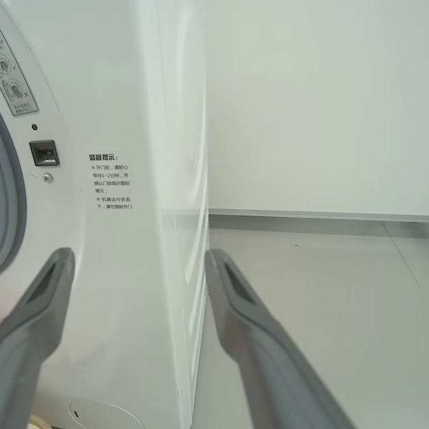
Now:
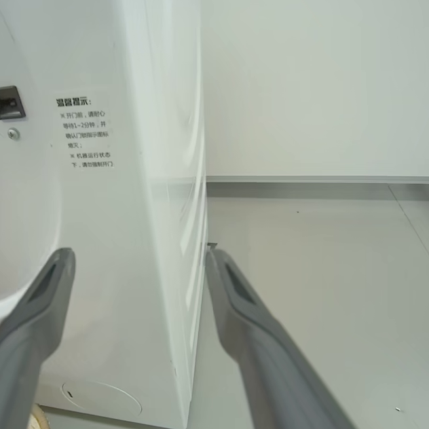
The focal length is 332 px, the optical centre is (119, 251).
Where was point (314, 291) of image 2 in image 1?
[311, 322]
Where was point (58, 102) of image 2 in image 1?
[90, 156]
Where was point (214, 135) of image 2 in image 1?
[217, 171]
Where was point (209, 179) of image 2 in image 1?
[211, 212]
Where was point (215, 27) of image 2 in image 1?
[220, 75]
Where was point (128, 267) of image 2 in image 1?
[140, 295]
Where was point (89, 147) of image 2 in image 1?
[113, 193]
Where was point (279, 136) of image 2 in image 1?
[278, 174]
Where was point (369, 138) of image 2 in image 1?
[363, 179]
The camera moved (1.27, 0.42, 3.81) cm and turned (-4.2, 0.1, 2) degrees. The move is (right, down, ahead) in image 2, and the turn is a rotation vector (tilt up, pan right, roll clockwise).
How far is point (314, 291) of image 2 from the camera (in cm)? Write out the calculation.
Match in image 1: (311, 322)
Lens distortion: small
Corrected for the turn = (311, 322) rotated by (4.2, -0.1, -2) degrees = (310, 290)
Disparity in x = 310 - 314 = -4 px, too small to triangulate
Estimated depth ≈ 66.4 cm
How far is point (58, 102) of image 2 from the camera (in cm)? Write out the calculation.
Match in image 1: (90, 156)
Lens distortion: small
Corrected for the turn = (90, 156) rotated by (4.2, -0.1, -2) degrees = (85, 130)
Disparity in y = 130 - 102 = 28 px
Pixels from centre = 130 - 251 = -121 px
Depth = (focal length · move down - pixels from centre · move ahead) / disparity = (332 · 0.42 - (-121) · 3.81) / 28 = (139.44 - (-461.01)) / 28 = 600.45 / 28 = 21.4 cm
